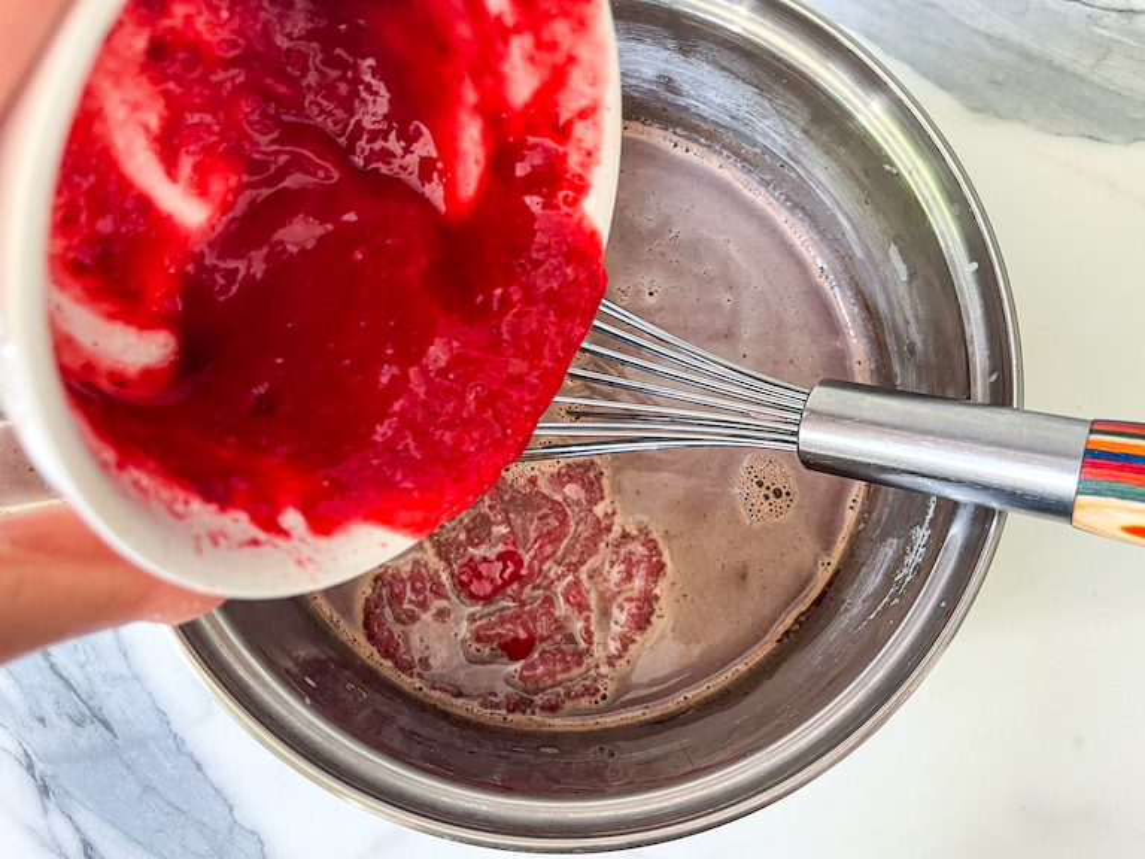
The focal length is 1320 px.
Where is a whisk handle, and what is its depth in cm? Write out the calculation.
Pixel: (948, 449)
Opposite edges: (802, 419), (1142, 509)
Span in the image = √((1142 - 802)² + (509 - 419)²) = 352 px
True span ≈ 8.3 cm
Depth = focal length · true span / span in the image = 1320 · 8.3 / 352 = 31.1 cm
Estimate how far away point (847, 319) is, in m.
0.431
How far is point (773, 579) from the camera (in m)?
0.413
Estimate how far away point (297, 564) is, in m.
0.298
